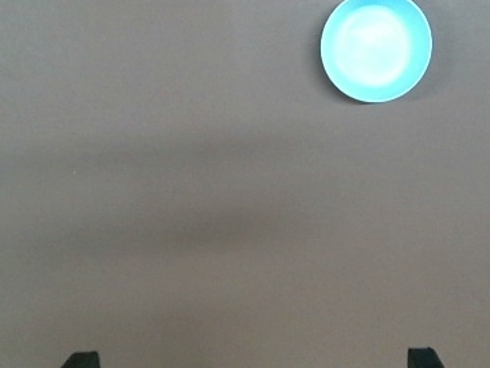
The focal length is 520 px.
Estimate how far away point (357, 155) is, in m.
0.64
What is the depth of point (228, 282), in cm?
68.3
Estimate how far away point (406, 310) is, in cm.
68.0
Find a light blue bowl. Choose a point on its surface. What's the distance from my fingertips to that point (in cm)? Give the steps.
Where the fingertips would meet: at (255, 357), depth ≈ 16.4 cm
Light blue bowl: at (376, 35), depth ≈ 59.9 cm
Ahead = object depth - fingertip depth = 59.9 - 16.4 = 43.5 cm
Right of the fingertips ≈ 11.1 cm
Down from the fingertips ≈ -21.3 cm
Straight-line distance = sqrt(ahead^2 + right^2 + down^2) = sqrt(43.5^2 + 11.1^2 + (-21.3)^2) = 49.7 cm
